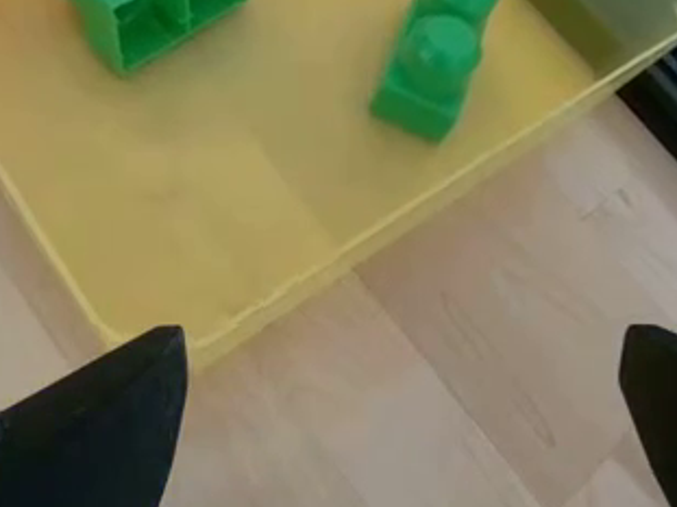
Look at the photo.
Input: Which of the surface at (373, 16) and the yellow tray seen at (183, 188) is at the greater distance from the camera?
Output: The surface at (373, 16).
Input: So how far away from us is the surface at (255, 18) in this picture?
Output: Approximately 27.5 cm.
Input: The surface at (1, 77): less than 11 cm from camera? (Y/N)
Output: N.
